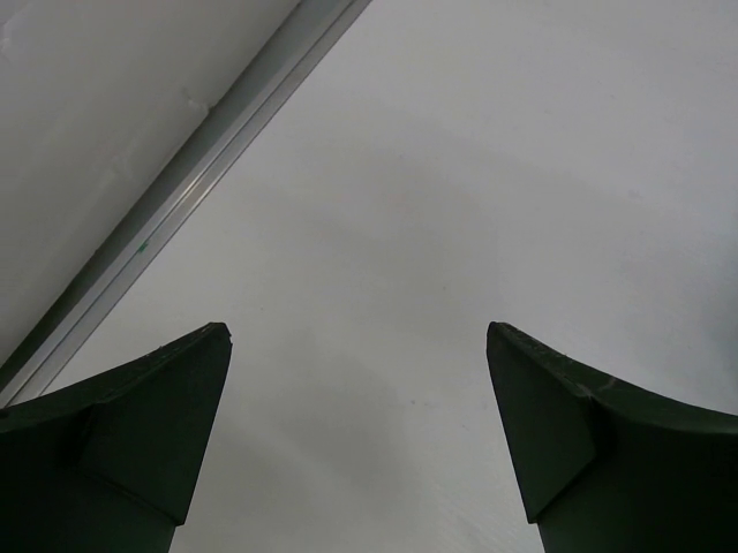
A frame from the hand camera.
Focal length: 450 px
Prompt: Which is at a greater distance from the camera, the surface at (172, 75) or the surface at (373, 247)? Use a full sentence.
Response: From the camera's viewpoint, the farther of the surface at (172, 75) and the surface at (373, 247) is the surface at (172, 75).

Prompt: depth of the metal rail at (173, 219)
(in meters) Use a full sentence.
Response: The metal rail at (173, 219) appears at a camera distance of 0.328 meters.

Prompt: For this image, determine the depth of the surface at (461, 92). (in meters) Use a full sentence.
Response: Relative to the camera, the surface at (461, 92) sits at a depth of 0.330 meters.

Prompt: What is the depth value of the surface at (467, 530) in meters? Use a full sentence.
Response: The camera is separated from the surface at (467, 530) by 0.237 meters.

Prompt: The surface at (336, 172): less than 0.16 meters from camera? (yes/no)
Response: no

